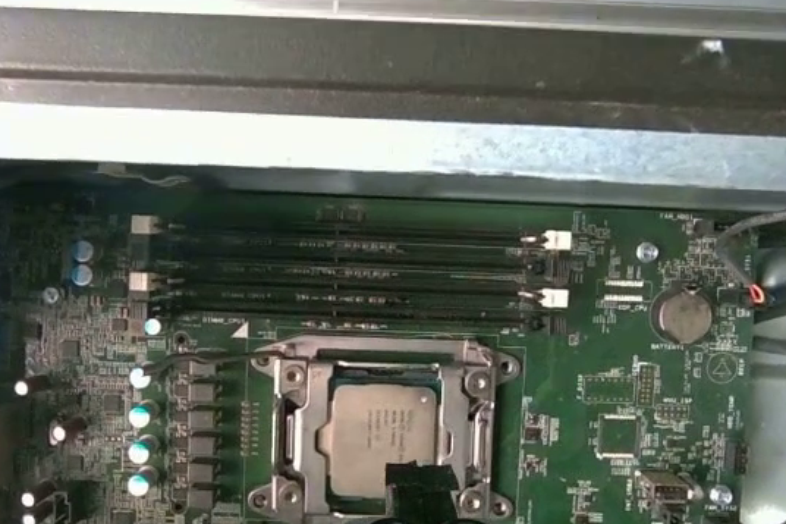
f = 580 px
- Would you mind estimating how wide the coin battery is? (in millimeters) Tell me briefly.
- About 24 mm.
